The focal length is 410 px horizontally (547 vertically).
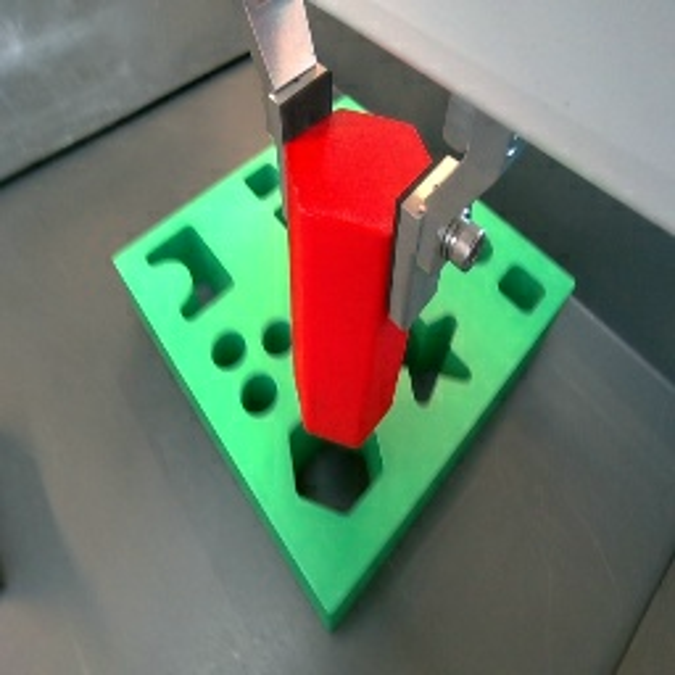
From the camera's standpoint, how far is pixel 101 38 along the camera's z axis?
1.394 ft

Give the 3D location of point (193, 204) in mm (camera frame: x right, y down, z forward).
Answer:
(-104, -76, 314)

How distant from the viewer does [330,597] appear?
0.638ft

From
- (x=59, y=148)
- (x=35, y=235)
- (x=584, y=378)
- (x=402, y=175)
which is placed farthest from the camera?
(x=59, y=148)

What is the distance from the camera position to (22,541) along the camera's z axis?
0.252 meters

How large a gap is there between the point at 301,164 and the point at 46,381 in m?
0.272

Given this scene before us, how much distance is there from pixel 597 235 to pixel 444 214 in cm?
26.4

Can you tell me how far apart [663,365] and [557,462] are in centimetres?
10.8

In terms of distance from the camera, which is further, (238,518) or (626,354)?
(626,354)

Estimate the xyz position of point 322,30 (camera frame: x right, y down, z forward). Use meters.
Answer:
(-0.008, -0.256, 0.455)

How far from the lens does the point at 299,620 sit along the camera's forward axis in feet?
0.769

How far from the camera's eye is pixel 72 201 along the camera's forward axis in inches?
15.17

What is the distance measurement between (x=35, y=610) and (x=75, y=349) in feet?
0.453

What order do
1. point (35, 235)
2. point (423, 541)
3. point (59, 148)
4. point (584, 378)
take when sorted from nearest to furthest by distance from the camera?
point (423, 541), point (584, 378), point (35, 235), point (59, 148)

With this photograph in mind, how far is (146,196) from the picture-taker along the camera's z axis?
389 mm

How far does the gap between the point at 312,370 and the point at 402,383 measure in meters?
0.102

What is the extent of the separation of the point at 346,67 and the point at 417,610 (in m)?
0.404

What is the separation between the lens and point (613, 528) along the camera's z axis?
25.8 centimetres

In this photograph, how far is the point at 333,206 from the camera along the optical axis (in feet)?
0.393

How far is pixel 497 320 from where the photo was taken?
0.877 ft

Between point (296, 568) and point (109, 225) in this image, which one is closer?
point (296, 568)

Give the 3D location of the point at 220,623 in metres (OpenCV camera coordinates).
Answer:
(-0.063, 0.123, 0.233)

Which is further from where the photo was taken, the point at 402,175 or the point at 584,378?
the point at 584,378
